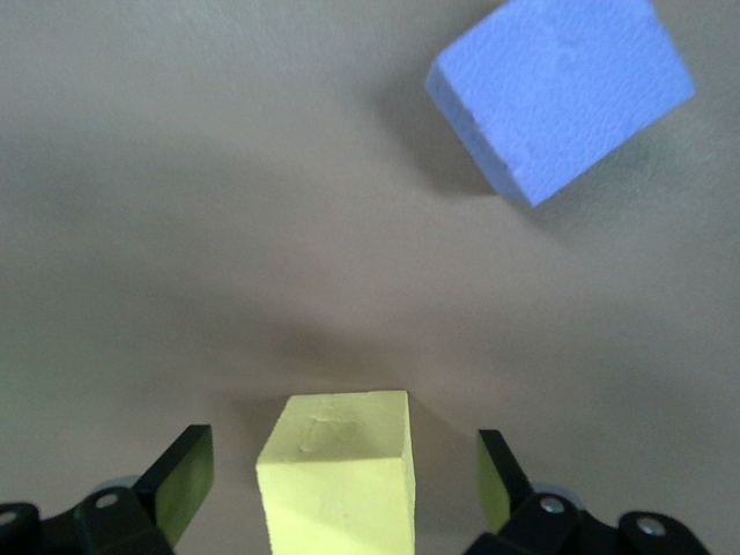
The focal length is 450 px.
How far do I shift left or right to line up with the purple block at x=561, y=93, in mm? right by 68 mm
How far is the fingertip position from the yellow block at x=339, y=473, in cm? around 1.1 cm
